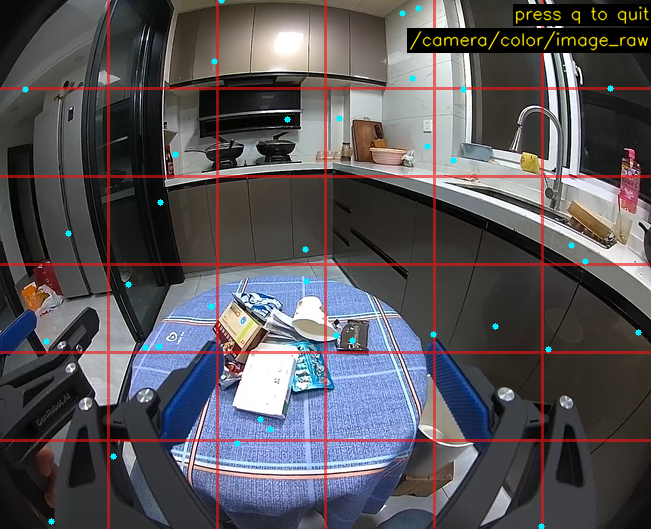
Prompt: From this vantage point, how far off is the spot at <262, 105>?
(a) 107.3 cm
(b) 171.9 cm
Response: b

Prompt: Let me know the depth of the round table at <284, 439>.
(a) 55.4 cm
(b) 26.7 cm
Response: b

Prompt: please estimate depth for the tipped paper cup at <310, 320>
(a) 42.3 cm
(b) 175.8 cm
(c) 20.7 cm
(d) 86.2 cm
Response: a

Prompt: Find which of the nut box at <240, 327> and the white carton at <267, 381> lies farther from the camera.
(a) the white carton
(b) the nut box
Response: b

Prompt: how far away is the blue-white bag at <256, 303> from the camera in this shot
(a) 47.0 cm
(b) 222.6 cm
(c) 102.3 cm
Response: a

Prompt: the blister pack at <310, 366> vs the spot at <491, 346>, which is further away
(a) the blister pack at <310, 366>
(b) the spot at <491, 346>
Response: b

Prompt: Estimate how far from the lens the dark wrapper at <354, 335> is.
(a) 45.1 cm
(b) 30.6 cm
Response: a

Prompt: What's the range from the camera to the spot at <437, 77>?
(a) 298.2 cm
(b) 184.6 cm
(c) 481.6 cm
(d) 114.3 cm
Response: d

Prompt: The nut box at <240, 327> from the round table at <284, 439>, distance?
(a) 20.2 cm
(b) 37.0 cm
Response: a

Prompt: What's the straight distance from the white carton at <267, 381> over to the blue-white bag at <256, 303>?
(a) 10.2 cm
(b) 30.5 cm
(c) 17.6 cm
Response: c

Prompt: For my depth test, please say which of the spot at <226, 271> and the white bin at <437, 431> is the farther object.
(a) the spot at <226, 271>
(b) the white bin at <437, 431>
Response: a

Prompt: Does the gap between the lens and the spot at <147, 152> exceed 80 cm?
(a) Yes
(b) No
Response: a

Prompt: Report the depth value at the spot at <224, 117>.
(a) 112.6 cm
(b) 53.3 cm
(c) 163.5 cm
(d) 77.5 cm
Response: c

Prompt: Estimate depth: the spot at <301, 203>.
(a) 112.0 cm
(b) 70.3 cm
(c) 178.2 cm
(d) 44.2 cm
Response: c

